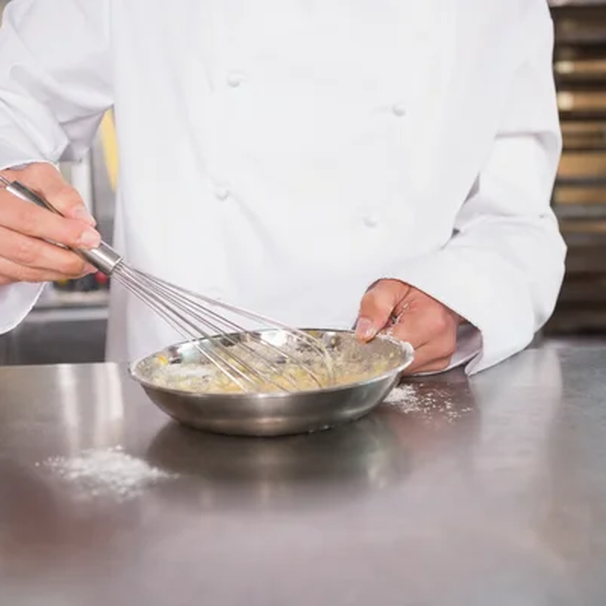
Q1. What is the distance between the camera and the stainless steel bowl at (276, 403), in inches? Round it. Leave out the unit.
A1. 43

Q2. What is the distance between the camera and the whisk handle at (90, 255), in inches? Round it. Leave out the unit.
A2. 46

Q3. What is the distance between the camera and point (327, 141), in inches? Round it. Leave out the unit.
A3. 59

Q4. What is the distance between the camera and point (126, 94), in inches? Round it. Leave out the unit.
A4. 62

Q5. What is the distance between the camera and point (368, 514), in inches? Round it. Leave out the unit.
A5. 39

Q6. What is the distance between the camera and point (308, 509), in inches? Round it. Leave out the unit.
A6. 39

